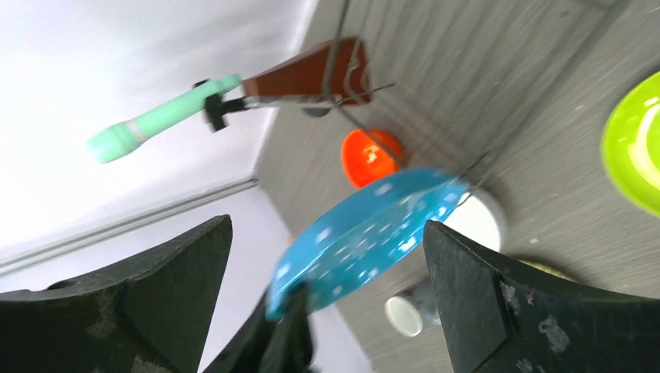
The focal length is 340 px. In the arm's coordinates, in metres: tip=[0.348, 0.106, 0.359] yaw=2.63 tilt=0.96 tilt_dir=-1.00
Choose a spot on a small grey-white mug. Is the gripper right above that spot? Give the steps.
Small grey-white mug: pixel (411, 310)
Spot straight below the gripper: (593, 107)
Gap right in the picture ≈ -0.115 m
Gap up in the picture ≈ -0.334 m
Picture right, in the arm's axes = (cos(yaw), sin(yaw)) = (cos(2.63), sin(2.63)) = (-0.872, 0.490)
Picture up, in the arm's axes = (-sin(yaw), cos(yaw)) = (-0.490, -0.872)
Move = gap right × picture right + gap up × picture up = -0.115 × (-0.872, 0.490) + (-0.334) × (-0.490, -0.872) = (0.264, 0.235) m
Target = tip + move = (0.348, 0.106) + (0.264, 0.235) = (0.612, 0.341) m
Distance to move = √(0.264² + 0.235²) = 0.353 m
Lined up (within 0.02 m)? 0.353 ≥ 0.02, so no
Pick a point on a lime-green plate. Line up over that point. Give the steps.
Lime-green plate: pixel (631, 136)
Spot straight below the gripper: (593, 107)
Gap right in the picture ≈ 0.039 m
Gap up in the picture ≈ -0.020 m
Picture right, in the arm's axes = (cos(yaw), sin(yaw)) = (cos(2.63), sin(2.63)) = (-0.872, 0.490)
Picture up, in the arm's axes = (-sin(yaw), cos(yaw)) = (-0.490, -0.872)
Move = gap right × picture right + gap up × picture up = 0.039 × (-0.872, 0.490) + (-0.020) × (-0.490, -0.872) = (-0.024, 0.037) m
Target = tip + move = (0.348, 0.106) + (-0.024, 0.037) = (0.324, 0.143) m
Distance to move = √((-0.024)² + 0.037²) = 0.044 m
Already lined up (within 0.02 m)? 0.044 ≥ 0.02, so no
